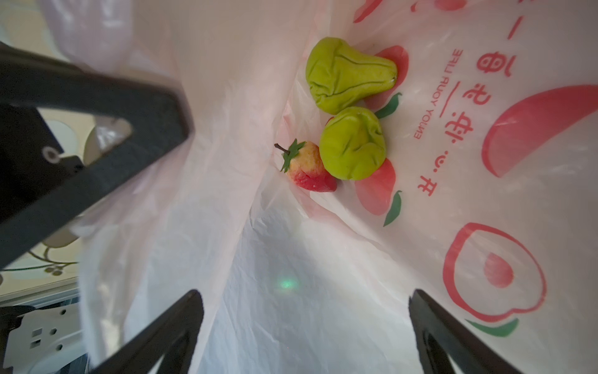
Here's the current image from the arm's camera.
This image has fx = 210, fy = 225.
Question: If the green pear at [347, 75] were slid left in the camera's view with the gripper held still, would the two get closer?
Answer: yes

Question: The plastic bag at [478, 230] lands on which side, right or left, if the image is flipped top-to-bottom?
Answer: right

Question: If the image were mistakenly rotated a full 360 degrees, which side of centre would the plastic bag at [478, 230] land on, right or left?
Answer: right

